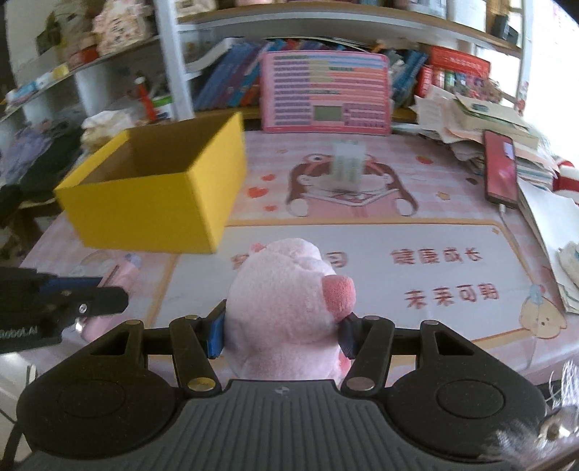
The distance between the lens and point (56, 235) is 39.8 centimetres.
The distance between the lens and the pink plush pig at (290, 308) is 10.4 centimetres.
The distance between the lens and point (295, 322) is 10.2 centimetres.
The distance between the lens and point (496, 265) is 28.4 centimetres.
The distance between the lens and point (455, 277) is 28.0 centimetres.
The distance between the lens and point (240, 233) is 36.0 centimetres.
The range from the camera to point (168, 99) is 67.3 centimetres.
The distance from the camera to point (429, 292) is 27.0 centimetres.
